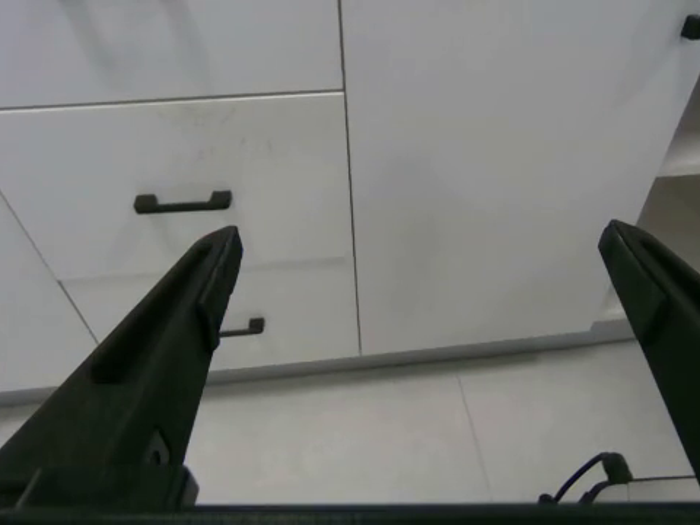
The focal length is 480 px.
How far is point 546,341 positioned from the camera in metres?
0.875

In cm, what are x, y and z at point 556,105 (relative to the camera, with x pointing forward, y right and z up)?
(52.3, 23.0, 17.5)

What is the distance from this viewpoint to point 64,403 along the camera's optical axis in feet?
0.263

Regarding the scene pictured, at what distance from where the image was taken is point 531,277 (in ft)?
2.278

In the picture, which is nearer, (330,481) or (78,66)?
(78,66)

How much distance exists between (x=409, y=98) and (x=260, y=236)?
0.805 feet

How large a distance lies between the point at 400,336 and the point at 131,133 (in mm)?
457

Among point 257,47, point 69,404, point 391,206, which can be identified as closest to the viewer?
point 69,404

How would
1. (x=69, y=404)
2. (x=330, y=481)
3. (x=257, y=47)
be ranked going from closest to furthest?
(x=69, y=404) < (x=257, y=47) < (x=330, y=481)

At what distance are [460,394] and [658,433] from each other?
0.329 meters

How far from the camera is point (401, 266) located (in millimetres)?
659

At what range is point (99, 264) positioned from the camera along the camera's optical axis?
61.8cm

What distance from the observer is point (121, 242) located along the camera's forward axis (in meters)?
0.600

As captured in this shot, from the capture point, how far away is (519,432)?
0.773 meters

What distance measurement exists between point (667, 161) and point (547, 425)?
45.3 cm

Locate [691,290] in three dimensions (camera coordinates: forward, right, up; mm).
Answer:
(96, 72, -6)

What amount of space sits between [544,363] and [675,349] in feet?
2.766

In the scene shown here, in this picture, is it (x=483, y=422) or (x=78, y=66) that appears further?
(x=483, y=422)

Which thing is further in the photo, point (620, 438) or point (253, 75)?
point (620, 438)

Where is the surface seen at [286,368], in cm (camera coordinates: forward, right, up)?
(85.4, -11.0, -18.6)

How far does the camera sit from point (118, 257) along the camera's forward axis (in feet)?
2.015

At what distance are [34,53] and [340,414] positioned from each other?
0.631 m

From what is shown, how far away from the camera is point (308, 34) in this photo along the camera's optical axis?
46.3 centimetres
